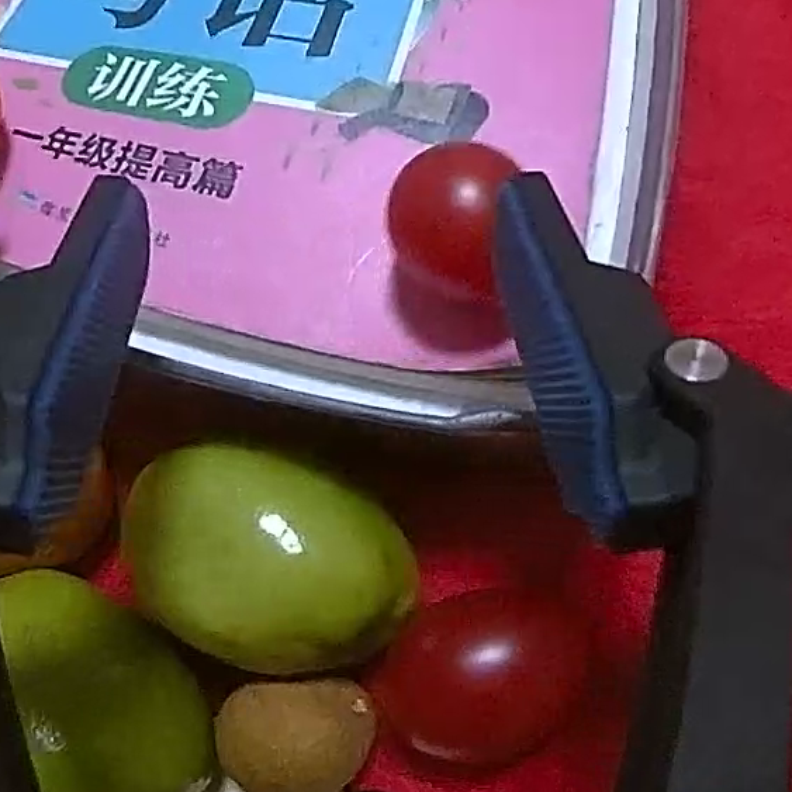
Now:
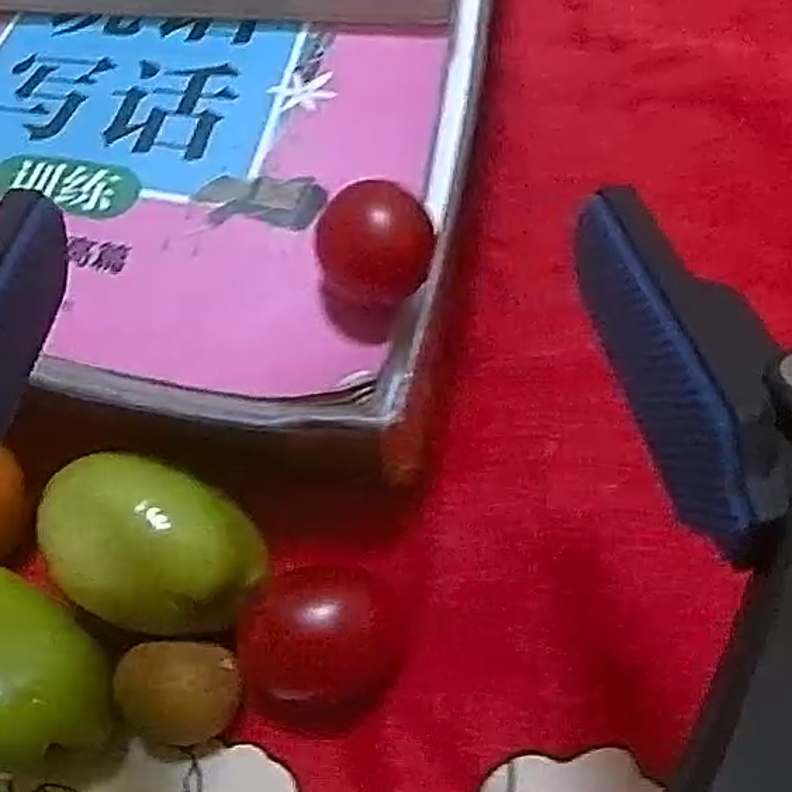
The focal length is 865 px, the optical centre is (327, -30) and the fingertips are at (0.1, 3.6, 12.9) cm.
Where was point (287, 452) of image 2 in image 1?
[449, 440]
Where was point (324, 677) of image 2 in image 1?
[484, 734]
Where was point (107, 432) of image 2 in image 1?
[223, 414]
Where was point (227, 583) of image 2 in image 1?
[370, 616]
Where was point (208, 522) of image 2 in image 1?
[349, 538]
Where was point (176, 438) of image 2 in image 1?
[310, 423]
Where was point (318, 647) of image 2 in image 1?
[483, 701]
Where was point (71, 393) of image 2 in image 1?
[178, 363]
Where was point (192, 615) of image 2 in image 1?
[323, 655]
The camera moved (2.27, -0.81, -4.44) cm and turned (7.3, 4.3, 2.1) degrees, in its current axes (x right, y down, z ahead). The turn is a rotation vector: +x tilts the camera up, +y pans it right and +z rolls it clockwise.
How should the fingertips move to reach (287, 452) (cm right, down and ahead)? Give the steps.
In image 1: (449, 440)
Lens distortion: large, but it mostly cancels out here
Without the rotation = (449, 440) rotated by (-7.3, -4.3, -2.1) degrees = (411, 585)
Parallax in y = 585 − 452 = 133 px
Pixels from centre = 585 − (-30) = 615 px
Depth = (focal length × move down − pixels from centre × move ahead) ÷ parallax = (865 × (-0.81) − 615 × (-4.44)) ÷ 133 = (-700.65 − (-2730.6)) ÷ 133 = 2029.95 ÷ 133 = 15.3 cm
Right of the camera ≈ -0.8 cm
Down from the camera ≈ 9.6 cm
From the fingertips = (right, down, depth) − fingertips = (-0.8, 9.6, 15.3) − (0.1, 3.6, 12.9) = (-0.9, 6.0, 2.4) cm
Between the fingers? no
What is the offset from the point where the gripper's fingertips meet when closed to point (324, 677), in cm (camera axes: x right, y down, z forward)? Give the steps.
In image 1: (484, 734)
Lens distortion: too large to triangulate
Depth by eye ≈ 12.0 cm
Right of the camera ≈ -0.1 cm
Down from the camera ≈ 13.0 cm
From the fingertips = (right, down, depth) − fingertips = (-0.1, 13.0, 12.0) − (0.1, 3.6, 12.9) = (-0.2, 9.4, -0.9) cm
Between the fingers? no
